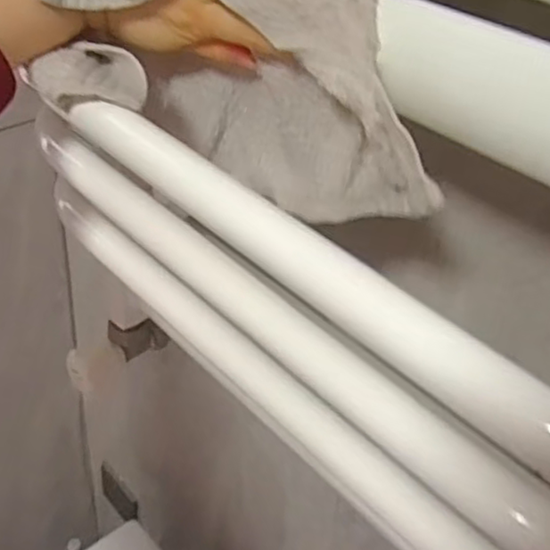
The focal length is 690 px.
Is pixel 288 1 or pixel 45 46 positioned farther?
pixel 45 46

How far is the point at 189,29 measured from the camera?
1.097 feet

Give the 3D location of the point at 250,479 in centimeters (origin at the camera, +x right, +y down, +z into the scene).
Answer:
(-2.7, 20.5, 72.3)

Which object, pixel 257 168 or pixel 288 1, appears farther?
pixel 257 168

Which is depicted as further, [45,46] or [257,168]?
[257,168]

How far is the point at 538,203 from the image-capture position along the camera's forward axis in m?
0.356

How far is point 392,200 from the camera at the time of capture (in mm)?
315

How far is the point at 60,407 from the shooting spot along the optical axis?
0.987 m

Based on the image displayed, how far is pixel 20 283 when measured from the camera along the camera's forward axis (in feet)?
2.546

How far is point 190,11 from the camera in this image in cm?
32.7

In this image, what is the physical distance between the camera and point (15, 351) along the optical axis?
0.846 m

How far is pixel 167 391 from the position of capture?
0.775 m

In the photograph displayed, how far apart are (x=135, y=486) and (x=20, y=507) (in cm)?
19.8

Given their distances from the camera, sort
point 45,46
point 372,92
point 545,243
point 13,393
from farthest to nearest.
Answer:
point 13,393 → point 545,243 → point 45,46 → point 372,92

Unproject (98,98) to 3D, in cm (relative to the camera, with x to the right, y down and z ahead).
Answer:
(-8.0, -8.0, 30.1)

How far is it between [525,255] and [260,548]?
0.507 m

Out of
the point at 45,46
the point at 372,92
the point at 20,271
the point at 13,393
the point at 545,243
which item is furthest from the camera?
the point at 13,393

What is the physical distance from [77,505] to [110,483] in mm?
170

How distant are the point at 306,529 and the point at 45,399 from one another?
1.454 ft

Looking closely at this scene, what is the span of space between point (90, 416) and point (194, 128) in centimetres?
71.7

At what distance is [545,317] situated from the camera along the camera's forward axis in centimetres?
37.9

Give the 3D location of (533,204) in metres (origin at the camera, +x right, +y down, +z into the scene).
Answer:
(0.132, -0.037, 0.358)

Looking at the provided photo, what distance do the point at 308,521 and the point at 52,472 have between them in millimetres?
532
